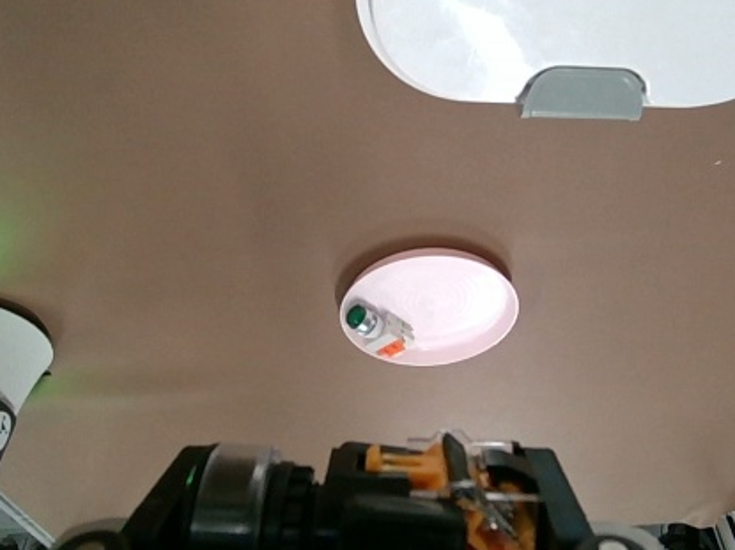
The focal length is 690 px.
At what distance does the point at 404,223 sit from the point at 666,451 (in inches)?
24.94

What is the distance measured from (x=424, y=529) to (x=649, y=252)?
611 mm

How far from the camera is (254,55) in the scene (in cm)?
49.9

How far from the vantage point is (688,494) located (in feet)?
3.675

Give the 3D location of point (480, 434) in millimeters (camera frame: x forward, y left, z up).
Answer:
(940, -156, -216)

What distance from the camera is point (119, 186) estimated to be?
0.595 meters

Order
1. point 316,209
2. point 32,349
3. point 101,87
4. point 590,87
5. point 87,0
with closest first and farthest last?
1. point 590,87
2. point 87,0
3. point 101,87
4. point 316,209
5. point 32,349

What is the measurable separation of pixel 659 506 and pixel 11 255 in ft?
3.452

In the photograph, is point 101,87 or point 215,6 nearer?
point 215,6

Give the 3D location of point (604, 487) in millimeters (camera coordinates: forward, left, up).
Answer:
(1091, -381, -339)

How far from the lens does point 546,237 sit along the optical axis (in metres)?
0.649

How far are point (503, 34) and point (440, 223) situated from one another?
32.0 centimetres

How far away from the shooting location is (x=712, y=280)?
0.702 metres

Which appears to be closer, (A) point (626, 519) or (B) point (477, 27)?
(B) point (477, 27)

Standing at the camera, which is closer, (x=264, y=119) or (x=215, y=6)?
(x=215, y=6)

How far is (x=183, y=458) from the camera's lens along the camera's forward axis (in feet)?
0.496

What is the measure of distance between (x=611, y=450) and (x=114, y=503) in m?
0.748

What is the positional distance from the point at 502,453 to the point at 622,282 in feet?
1.988

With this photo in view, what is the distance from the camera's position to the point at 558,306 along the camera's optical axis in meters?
0.729

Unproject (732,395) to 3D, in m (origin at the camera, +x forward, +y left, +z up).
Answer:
(0.882, -0.482, -0.159)

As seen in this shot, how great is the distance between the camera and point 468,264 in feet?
2.171

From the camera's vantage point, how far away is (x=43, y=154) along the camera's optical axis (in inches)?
22.37

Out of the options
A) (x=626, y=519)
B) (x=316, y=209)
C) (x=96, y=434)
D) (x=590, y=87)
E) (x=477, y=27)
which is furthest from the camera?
(x=626, y=519)
